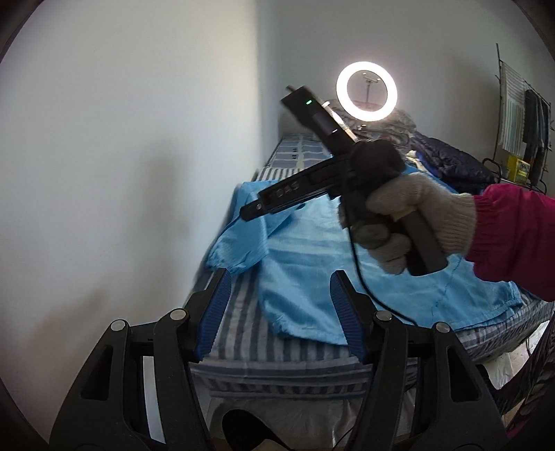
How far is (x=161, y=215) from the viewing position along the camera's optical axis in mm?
255

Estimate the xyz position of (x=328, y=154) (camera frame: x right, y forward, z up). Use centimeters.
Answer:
(26.7, 108.2, 35.0)

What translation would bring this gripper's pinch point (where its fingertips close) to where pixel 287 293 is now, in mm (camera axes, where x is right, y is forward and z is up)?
(14, 182, -77)

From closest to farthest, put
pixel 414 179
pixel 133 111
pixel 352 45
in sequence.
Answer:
pixel 414 179 → pixel 133 111 → pixel 352 45

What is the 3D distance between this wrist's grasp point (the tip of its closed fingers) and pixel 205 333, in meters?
0.065

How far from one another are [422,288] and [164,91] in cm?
51.1

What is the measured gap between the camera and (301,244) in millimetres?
426

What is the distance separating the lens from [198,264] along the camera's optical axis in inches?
14.56

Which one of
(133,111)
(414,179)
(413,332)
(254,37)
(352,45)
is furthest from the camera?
(352,45)

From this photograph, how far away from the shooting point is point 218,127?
1.395 feet

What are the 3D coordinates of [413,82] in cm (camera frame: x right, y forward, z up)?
(124.2, 134.9, 127.0)

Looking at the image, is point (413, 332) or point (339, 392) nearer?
point (413, 332)

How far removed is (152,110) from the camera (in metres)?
0.206

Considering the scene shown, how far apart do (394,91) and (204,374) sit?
3.531ft

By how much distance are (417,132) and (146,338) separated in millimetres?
968

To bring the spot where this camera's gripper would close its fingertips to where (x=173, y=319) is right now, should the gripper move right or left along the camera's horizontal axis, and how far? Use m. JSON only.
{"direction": "left", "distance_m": 0.041}

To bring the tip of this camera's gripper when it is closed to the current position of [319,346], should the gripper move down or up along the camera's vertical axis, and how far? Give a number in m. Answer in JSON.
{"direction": "down", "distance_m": 0.131}

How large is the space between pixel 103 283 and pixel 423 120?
2335 millimetres

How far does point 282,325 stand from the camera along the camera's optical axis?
25.9 cm

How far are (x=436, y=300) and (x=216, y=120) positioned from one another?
554mm

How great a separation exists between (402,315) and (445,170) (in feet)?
1.781

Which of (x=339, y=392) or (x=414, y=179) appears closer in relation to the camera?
(x=414, y=179)

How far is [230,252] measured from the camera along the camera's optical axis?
1.296ft

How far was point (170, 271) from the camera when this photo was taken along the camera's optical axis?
0.910 ft

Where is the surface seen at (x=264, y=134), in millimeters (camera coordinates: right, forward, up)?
(-66, 950, 406)

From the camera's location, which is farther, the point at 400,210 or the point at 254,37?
the point at 254,37

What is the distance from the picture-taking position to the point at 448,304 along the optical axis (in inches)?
10.13
